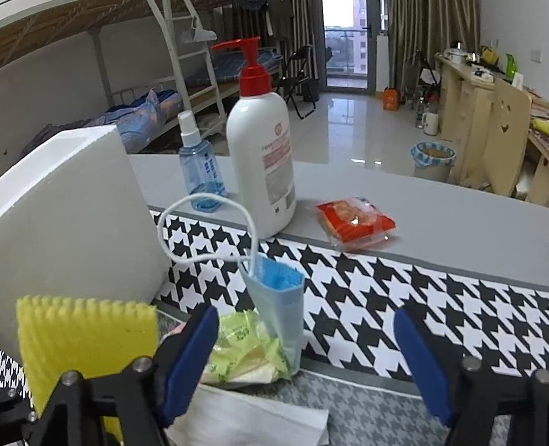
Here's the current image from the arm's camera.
> Need the closer of the white tissues at (251,433) and the point at (464,244) to the camera.
the white tissues at (251,433)
> From where the camera sits, does the point at (263,228) lie nearer than the green tissue packet at (242,347)?
no
> What distance is the blue face mask at (278,288) from the camera at?
~143 mm
> Compare the depth of the point at (174,9) and the point at (500,241); which is closer to the camera?
the point at (500,241)
> What distance separates the point at (432,78) from the camera?
~2196 mm
> Is the point at (435,131) nearer to the camera than the point at (382,328), or the other way round?
the point at (382,328)
